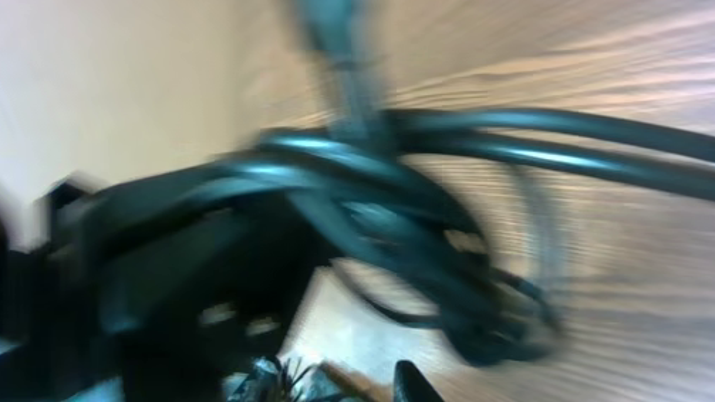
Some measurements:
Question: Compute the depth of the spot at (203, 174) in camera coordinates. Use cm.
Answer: ~12.7 cm.

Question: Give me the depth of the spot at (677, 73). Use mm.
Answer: ~286 mm.

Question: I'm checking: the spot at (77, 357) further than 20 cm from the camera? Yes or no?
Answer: No.

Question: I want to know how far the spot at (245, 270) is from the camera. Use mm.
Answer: ~127 mm.

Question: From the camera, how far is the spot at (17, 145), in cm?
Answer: ~79.5 cm.

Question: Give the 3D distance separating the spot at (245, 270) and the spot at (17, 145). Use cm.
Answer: ~88.5 cm.

